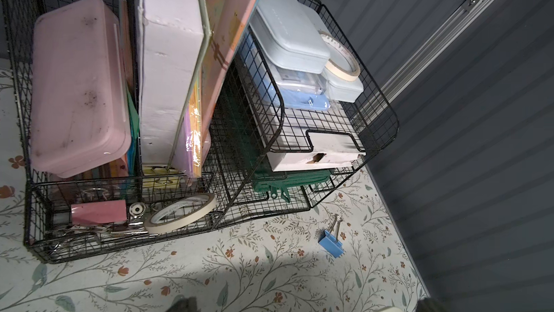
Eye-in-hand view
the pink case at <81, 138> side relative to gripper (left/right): left
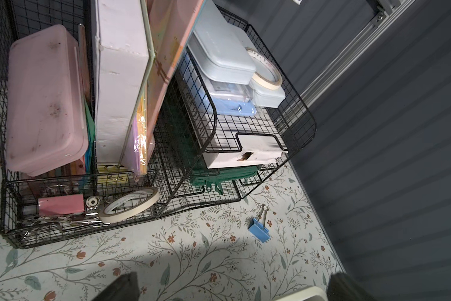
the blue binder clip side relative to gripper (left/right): right
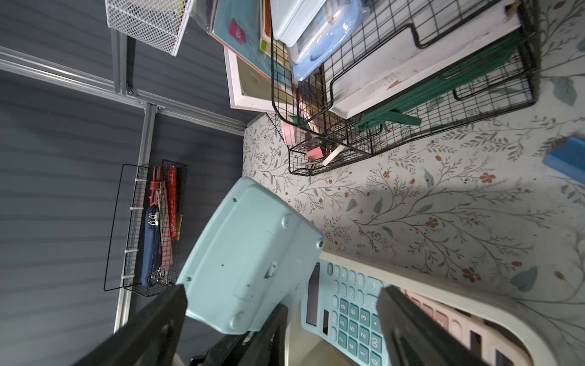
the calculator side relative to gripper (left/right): right
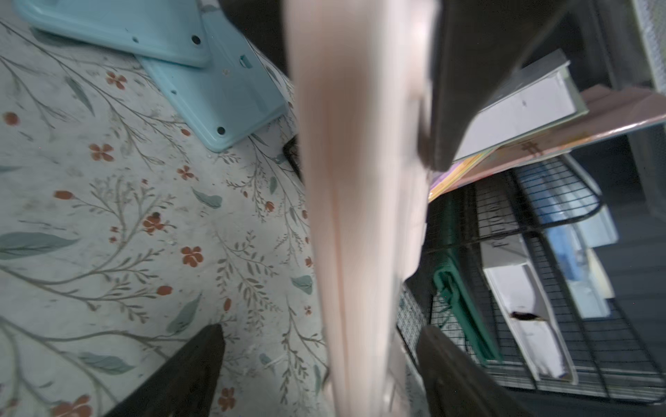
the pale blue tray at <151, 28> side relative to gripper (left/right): left
